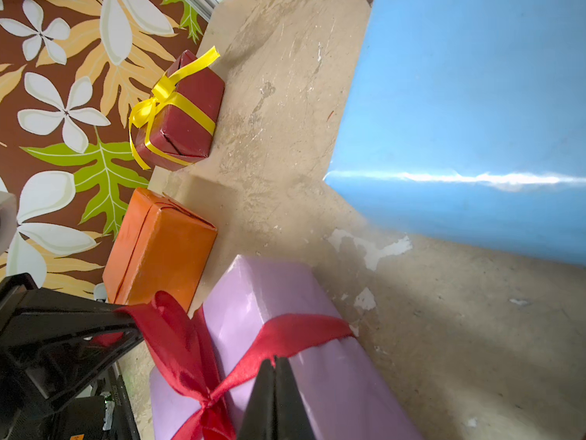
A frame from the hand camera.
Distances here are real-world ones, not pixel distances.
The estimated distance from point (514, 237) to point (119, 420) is 48.7 cm.
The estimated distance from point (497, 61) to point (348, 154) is 5.8 cm.
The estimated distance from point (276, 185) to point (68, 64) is 54.3 cm.
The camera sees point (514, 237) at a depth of 11.3 cm.
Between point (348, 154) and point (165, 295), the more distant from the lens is point (165, 295).
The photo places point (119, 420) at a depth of 34.8 cm.
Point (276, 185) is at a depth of 27.9 cm.
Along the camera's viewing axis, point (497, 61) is 9.7 cm out.
